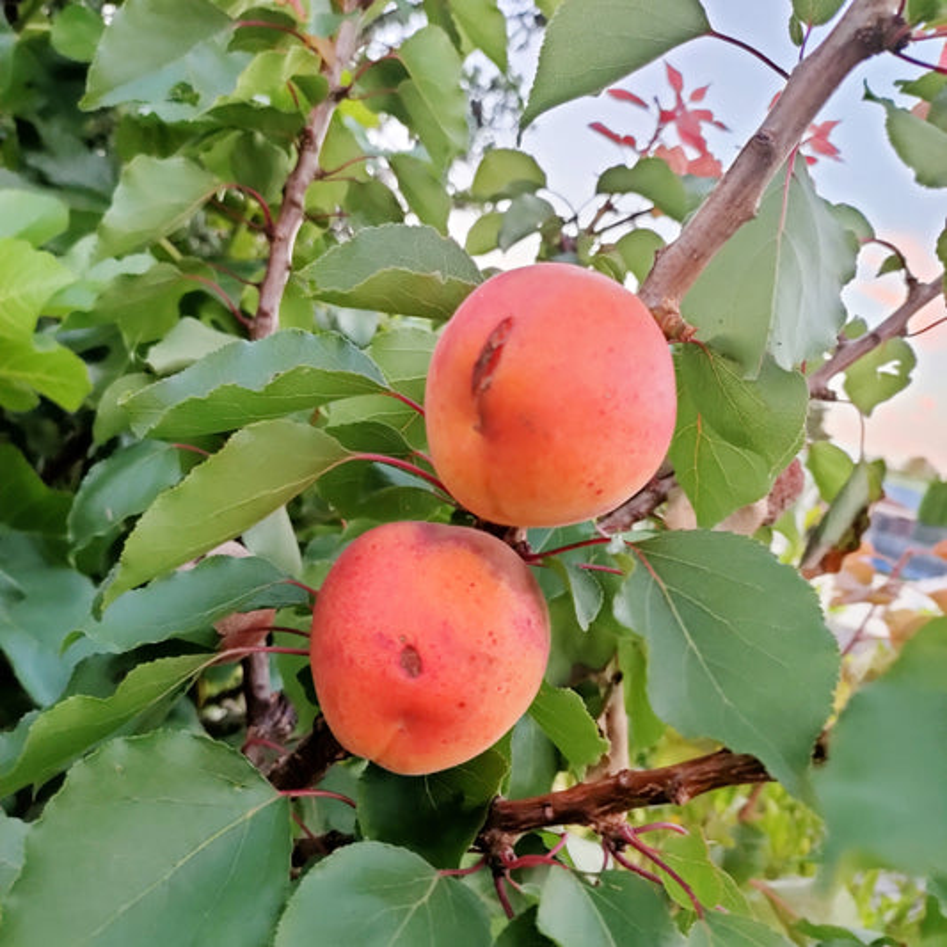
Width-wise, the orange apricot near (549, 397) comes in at 4.8cm.
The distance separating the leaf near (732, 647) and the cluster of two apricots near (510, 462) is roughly 5.9cm.
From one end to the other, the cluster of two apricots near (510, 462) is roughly 10.3cm.
